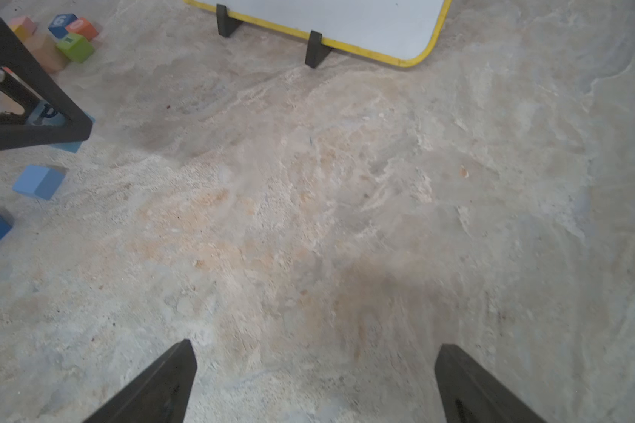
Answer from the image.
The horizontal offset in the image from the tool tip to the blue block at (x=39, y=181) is 28 centimeters to the left.
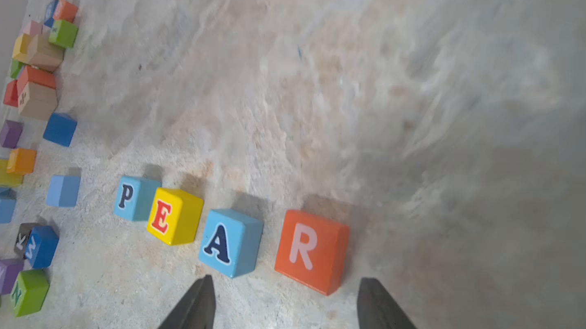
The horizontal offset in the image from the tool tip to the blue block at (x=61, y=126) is 26 centimeters to the left.
